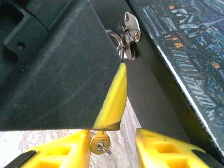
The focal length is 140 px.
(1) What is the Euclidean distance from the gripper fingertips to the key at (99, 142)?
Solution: about 1 cm
